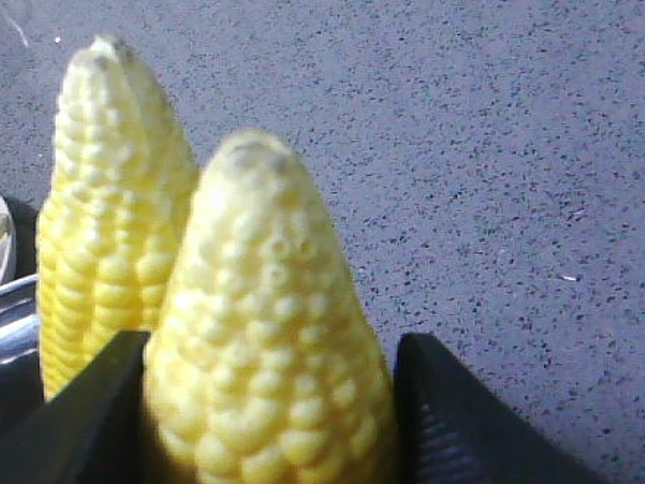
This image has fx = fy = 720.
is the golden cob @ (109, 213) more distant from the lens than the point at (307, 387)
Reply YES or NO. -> YES
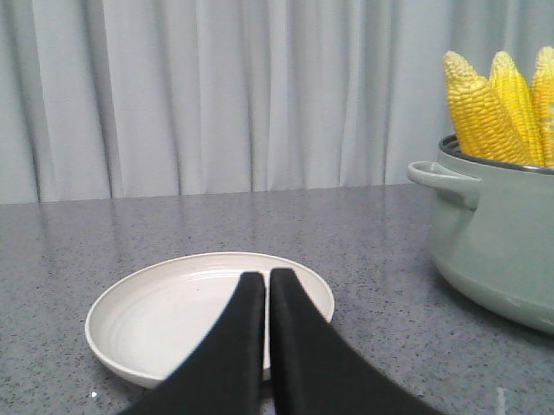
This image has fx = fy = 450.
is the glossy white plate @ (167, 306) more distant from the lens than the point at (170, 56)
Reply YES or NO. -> NO
